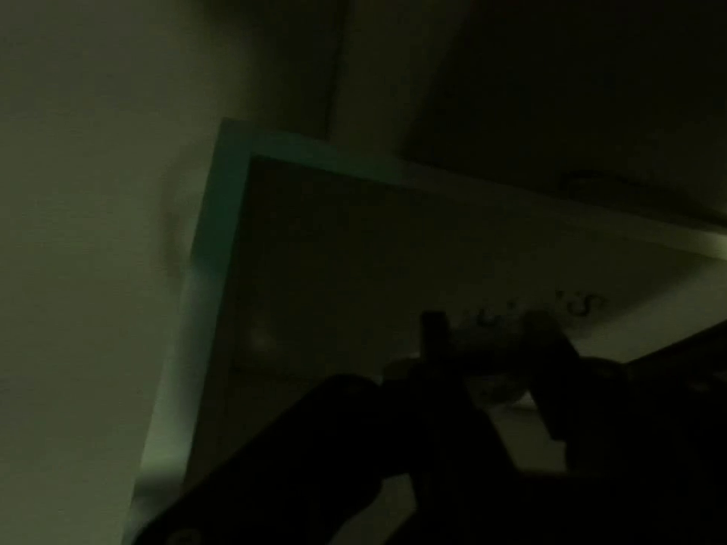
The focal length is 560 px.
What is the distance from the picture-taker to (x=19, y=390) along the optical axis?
1.605ft

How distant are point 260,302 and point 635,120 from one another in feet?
0.767

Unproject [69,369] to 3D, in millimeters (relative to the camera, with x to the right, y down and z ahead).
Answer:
(-253, 84, 492)

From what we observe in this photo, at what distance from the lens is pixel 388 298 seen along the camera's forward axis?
32.7 cm

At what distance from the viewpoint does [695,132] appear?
189mm

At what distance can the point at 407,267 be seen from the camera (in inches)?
11.23

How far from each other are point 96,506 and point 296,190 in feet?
1.319

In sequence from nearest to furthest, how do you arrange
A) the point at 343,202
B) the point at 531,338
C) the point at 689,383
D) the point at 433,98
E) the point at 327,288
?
1. the point at 689,383
2. the point at 531,338
3. the point at 433,98
4. the point at 343,202
5. the point at 327,288

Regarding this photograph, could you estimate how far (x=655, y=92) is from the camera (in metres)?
0.175

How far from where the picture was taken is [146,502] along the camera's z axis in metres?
0.160

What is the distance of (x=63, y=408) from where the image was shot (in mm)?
495

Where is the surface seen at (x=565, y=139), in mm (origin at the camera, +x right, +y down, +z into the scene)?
(74, -49, 201)

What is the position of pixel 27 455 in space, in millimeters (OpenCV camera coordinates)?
(-284, 155, 484)

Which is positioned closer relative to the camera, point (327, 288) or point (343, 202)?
point (343, 202)

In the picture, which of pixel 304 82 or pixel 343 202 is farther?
pixel 343 202

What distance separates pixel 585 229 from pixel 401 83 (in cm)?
10.8

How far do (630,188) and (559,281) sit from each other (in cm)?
7.5

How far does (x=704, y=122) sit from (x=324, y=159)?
5.27 inches

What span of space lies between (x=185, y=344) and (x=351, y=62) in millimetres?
104

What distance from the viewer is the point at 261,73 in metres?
0.190

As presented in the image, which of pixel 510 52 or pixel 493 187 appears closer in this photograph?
pixel 510 52

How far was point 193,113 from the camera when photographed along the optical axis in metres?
0.214

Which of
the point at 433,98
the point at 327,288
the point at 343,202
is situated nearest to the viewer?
the point at 433,98
